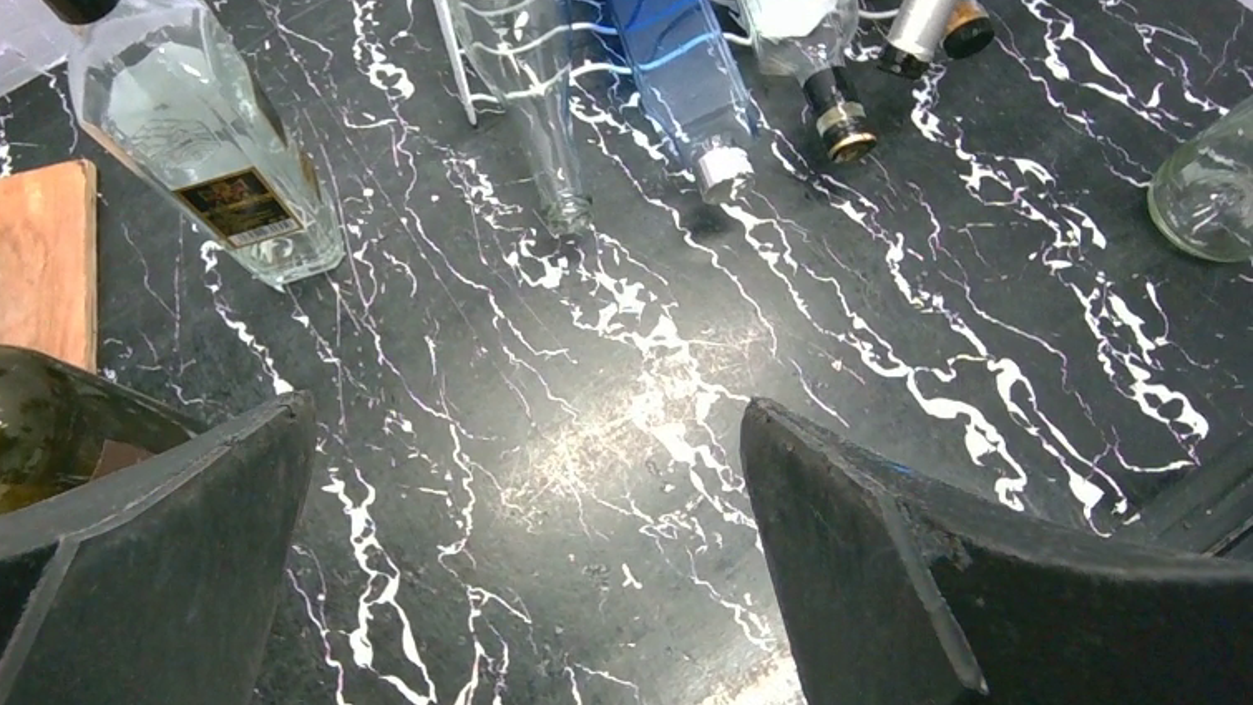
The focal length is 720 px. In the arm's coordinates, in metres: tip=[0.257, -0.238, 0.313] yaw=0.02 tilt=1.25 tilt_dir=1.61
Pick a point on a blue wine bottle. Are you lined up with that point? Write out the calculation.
Blue wine bottle: pixel (659, 5)
Where the gripper would land if lowered straight down: (561, 539)
Offset right in the picture ≈ 0.067 m
Offset up in the picture ≈ 0.322 m
Picture right, in the arm's axes = (cos(yaw), sin(yaw)) = (cos(0.02), sin(0.02)) = (1.000, 0.020)
Picture up, in the arm's axes = (-sin(yaw), cos(yaw)) = (-0.020, 1.000)
Move = offset right · picture right + offset up · picture up = 0.067 · (1.000, 0.020) + 0.322 · (-0.020, 1.000) = (0.061, 0.323) m
New position = tip + move = (0.257, -0.238) + (0.061, 0.323) = (0.318, 0.085) m
Distance to move = √(0.061² + 0.323²) = 0.329 m
Lined up (within 0.02 m)? 0.329 ≥ 0.02, so no
